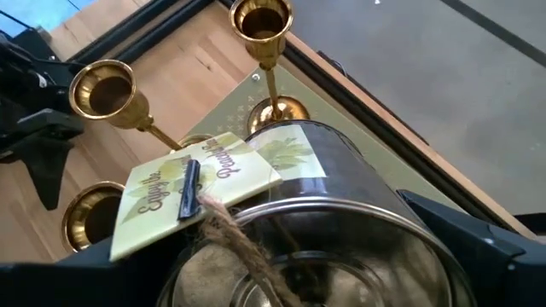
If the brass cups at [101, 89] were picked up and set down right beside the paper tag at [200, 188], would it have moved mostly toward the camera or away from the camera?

Toward the camera.

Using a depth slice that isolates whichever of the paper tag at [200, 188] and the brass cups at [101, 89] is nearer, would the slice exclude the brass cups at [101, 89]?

Yes.

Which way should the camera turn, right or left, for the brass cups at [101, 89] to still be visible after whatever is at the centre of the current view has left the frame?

Left.

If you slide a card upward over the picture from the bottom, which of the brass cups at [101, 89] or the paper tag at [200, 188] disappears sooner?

The paper tag.

